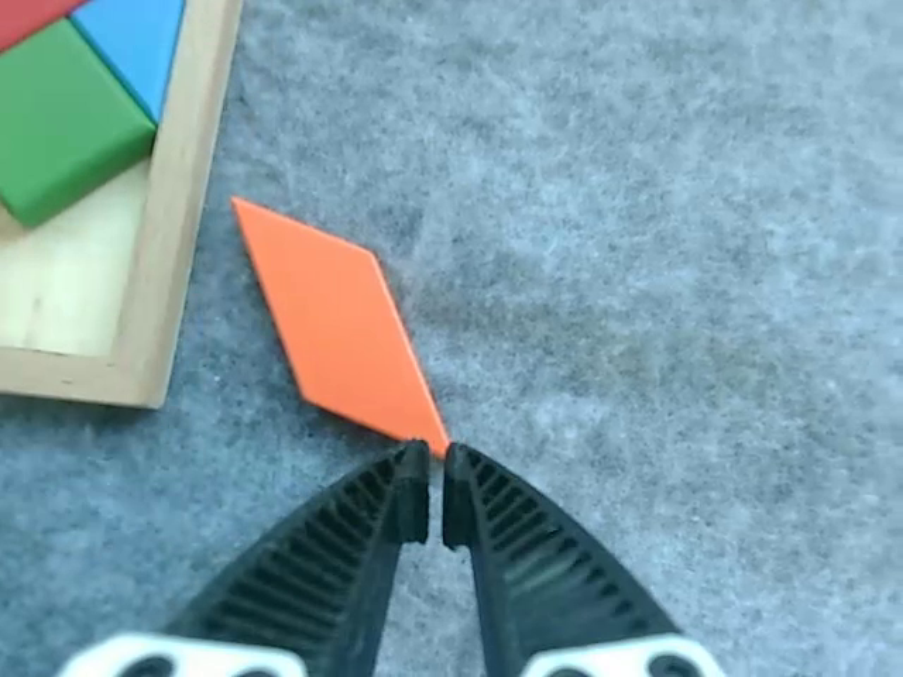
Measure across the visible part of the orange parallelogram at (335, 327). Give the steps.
Physical size ≈ 2.5 cm
Opposite edges: (284, 348), (395, 304)
Apparent size = √((395 - 284)² + (348 - 304)²) = 119 px
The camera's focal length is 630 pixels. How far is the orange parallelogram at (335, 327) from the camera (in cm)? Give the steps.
Distance from the camera = focal length × physical size / apparent size = 630 × 2.5 / 119 = 13.2 cm
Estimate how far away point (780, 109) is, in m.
0.168
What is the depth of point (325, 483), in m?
0.139
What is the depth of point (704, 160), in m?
0.163
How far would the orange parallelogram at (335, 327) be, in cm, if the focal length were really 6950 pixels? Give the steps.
Distance from the camera = focal length × physical size / apparent size = 6950 × 2.5 / 119 = 146.0 cm
